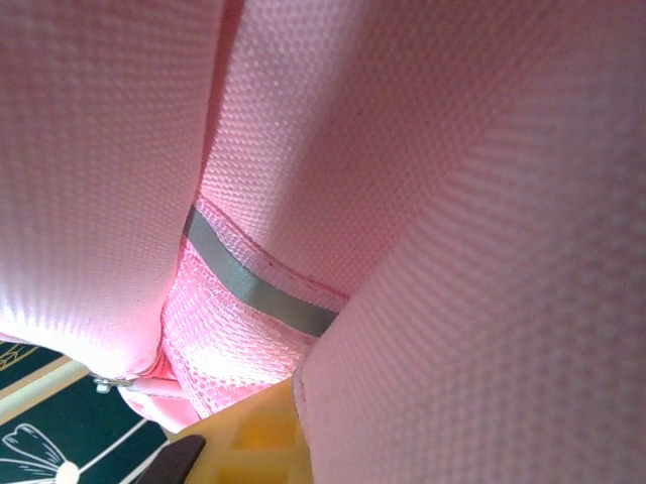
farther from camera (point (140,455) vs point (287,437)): point (140,455)
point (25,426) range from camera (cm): 56.3
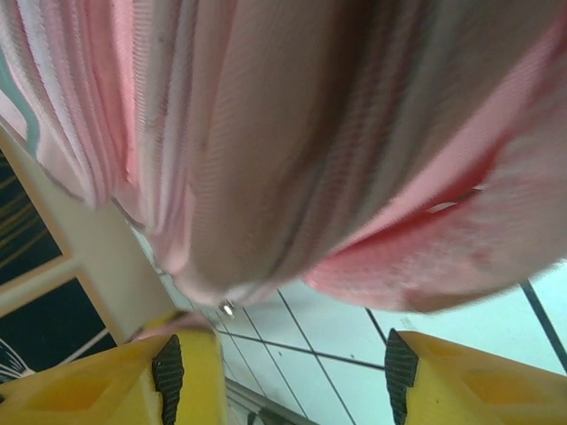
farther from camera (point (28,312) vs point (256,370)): point (28,312)
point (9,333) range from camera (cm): 59.0
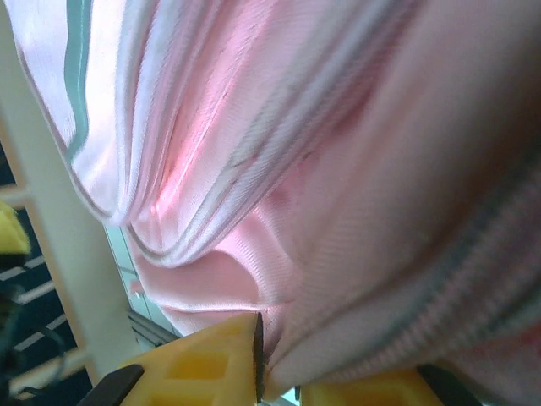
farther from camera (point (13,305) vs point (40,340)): point (40,340)
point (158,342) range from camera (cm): 63.2
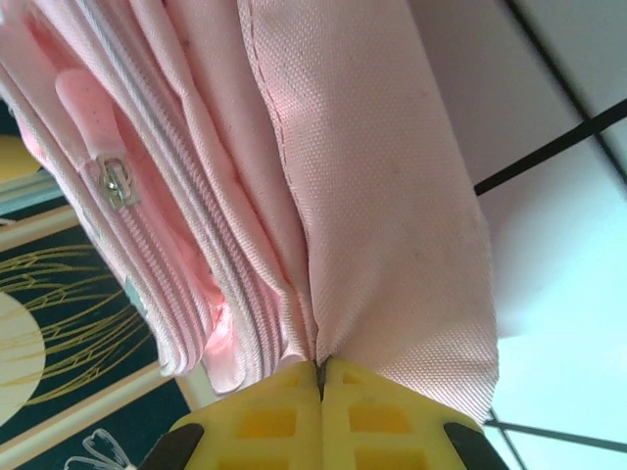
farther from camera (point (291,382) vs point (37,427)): point (37,427)
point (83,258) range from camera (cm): 73.6
